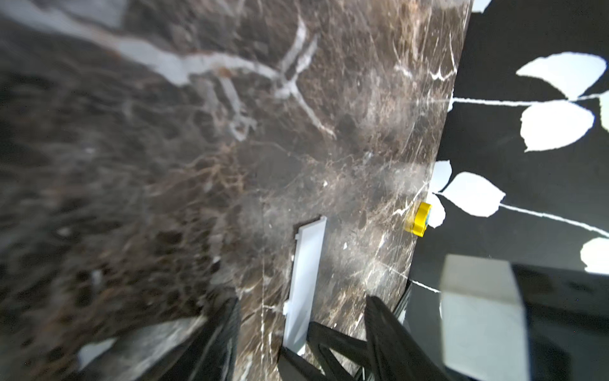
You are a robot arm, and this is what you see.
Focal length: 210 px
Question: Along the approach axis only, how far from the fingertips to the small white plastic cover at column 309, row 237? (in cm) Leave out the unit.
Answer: 4.0

